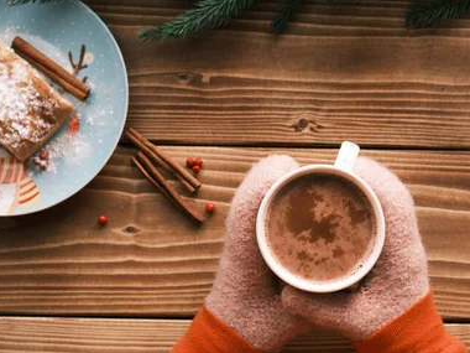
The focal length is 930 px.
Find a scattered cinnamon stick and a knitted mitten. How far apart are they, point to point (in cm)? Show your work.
Scattered cinnamon stick: pixel (51, 68), depth ≈ 77.8 cm
Knitted mitten: pixel (250, 271), depth ≈ 73.4 cm
Offset in the image plane ≈ 23.8 cm
Depth offset = 77.8 − 73.4 = 4.4 cm
Distance = √(offset in the image plane² + depth offset²) = √(23.8² + 4.4²) = 24.2 cm
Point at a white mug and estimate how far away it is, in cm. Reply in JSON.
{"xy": [355, 180], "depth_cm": 69.7}
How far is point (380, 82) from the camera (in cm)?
80.1
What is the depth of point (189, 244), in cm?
79.4
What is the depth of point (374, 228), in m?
0.70
